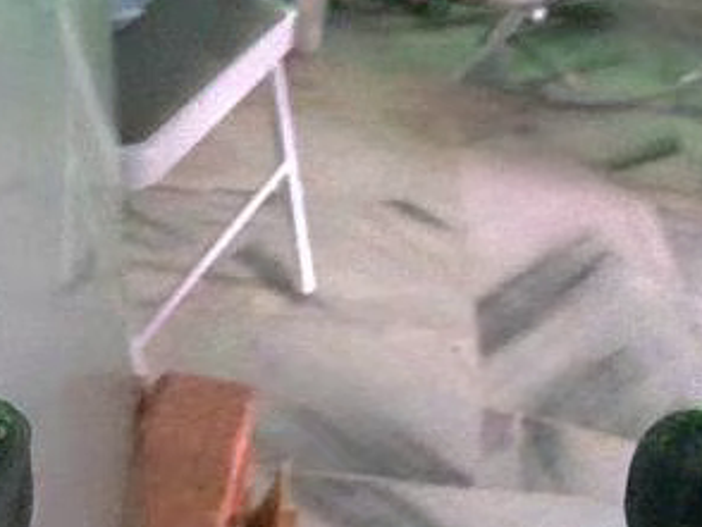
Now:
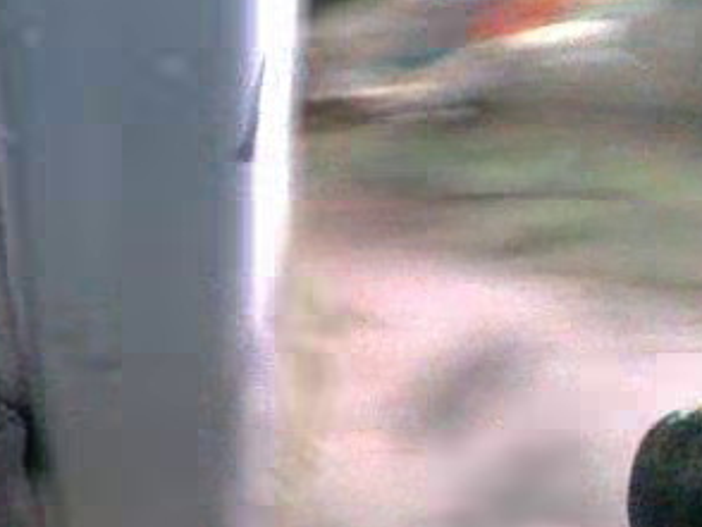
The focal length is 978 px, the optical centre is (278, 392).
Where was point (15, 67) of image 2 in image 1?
out of view
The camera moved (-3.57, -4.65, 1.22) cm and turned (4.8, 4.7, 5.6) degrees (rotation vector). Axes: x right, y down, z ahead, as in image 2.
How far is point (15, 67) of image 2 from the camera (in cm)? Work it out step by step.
Match in image 1: out of view, so can't triangulate
Estimated depth ≈ 7.7 cm
